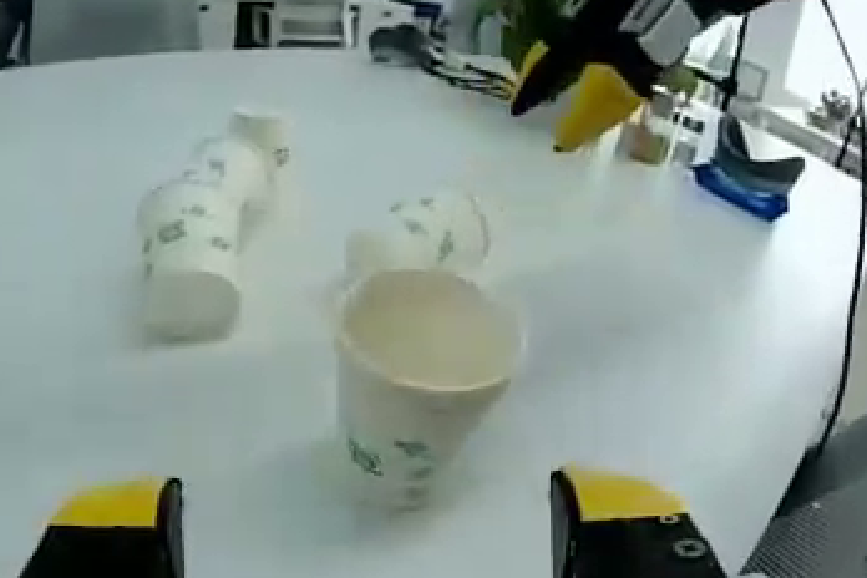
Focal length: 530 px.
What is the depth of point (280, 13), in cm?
268.0
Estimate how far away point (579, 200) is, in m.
0.57
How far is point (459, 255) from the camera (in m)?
0.36
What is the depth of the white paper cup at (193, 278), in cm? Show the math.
Physical span ≈ 7.2 cm
Edges: (193, 217), (193, 340)
Span in pixels = 340 - 217 = 123 px
Depth = focal length · physical span / span in pixels = 530 · 7.2 / 123 = 31.0 cm
